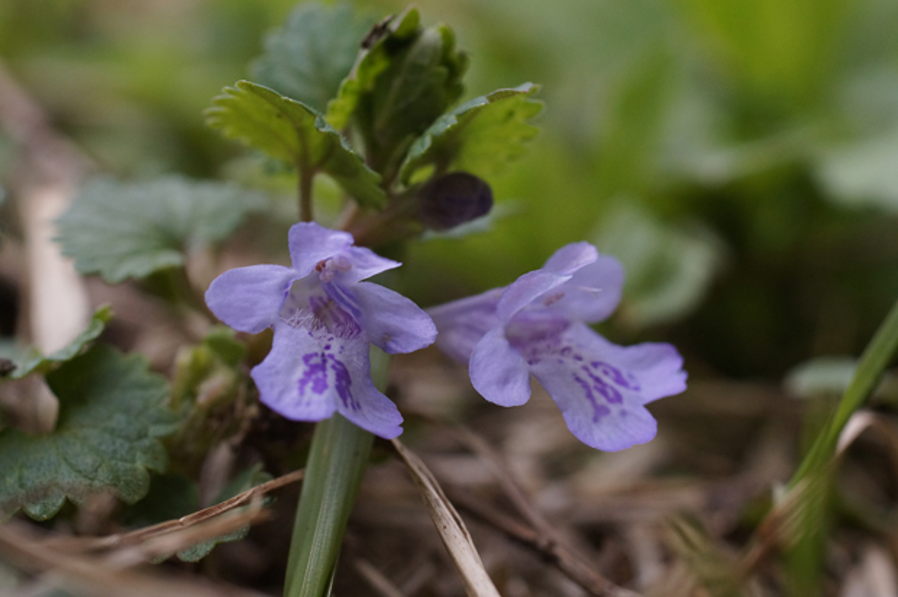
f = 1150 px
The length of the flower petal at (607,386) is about 1.3 cm.
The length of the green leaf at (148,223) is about 2.0 cm.
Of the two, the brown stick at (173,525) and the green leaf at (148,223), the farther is the green leaf.
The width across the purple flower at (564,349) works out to 1.5 cm.
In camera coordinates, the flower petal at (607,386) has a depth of 9.6 cm.
